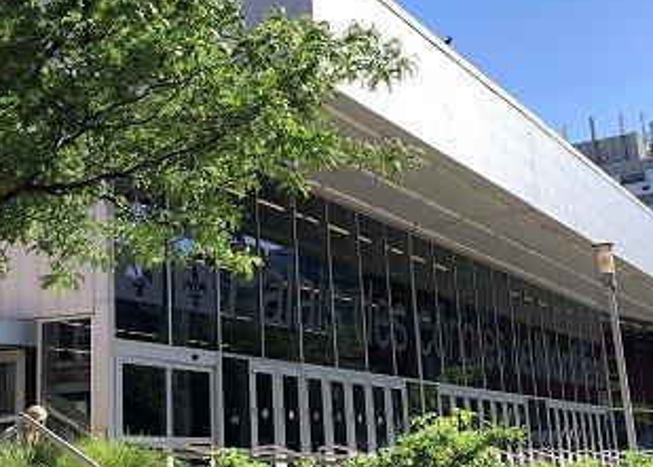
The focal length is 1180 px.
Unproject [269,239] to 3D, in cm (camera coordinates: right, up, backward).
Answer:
(-101, -11, -2085)

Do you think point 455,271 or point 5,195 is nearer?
point 5,195

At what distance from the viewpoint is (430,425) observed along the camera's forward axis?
9.37 meters

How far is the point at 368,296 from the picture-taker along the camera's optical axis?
24.4 metres

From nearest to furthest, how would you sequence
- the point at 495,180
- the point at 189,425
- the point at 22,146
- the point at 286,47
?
the point at 22,146
the point at 286,47
the point at 189,425
the point at 495,180

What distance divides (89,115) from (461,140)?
1201cm

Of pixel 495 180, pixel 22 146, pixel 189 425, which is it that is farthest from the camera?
pixel 495 180

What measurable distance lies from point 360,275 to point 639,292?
17.2 m

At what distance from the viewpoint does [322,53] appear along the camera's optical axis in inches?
403

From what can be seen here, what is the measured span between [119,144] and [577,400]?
1190 inches

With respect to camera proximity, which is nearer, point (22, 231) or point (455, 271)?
point (22, 231)

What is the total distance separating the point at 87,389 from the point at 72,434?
2.32 m

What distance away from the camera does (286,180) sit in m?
10.8

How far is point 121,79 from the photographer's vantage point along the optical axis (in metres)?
8.59

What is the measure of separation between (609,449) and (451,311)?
14005mm

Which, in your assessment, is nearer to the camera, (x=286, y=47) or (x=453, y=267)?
(x=286, y=47)

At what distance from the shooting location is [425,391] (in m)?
26.3

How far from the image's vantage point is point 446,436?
8.89 m

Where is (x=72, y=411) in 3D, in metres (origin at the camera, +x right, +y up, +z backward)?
(-3.59, -2.50, -16.74)

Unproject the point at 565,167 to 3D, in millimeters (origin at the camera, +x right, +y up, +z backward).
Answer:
(5395, 1488, -26582)

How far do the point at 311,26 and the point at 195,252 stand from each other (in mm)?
2871

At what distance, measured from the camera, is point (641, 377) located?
154 feet

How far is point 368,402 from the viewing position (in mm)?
23893
